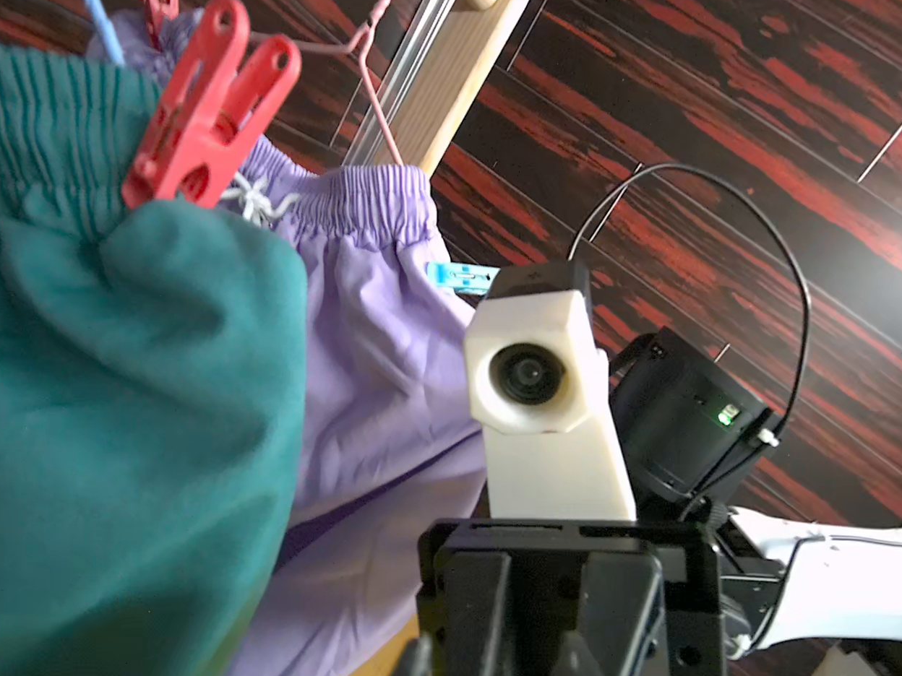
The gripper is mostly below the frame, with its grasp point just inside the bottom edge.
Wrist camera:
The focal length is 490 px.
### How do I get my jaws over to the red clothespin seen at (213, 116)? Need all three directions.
The fingertips will meet the red clothespin seen at (213, 116) after a gripper-frame move of 0.066 m left, 0.089 m up and 0.072 m forward.

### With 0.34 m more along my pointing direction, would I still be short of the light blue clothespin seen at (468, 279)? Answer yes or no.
No.

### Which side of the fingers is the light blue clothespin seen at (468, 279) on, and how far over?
Lining my fingers up with the light blue clothespin seen at (468, 279) takes a sideways move of 0.008 m left.

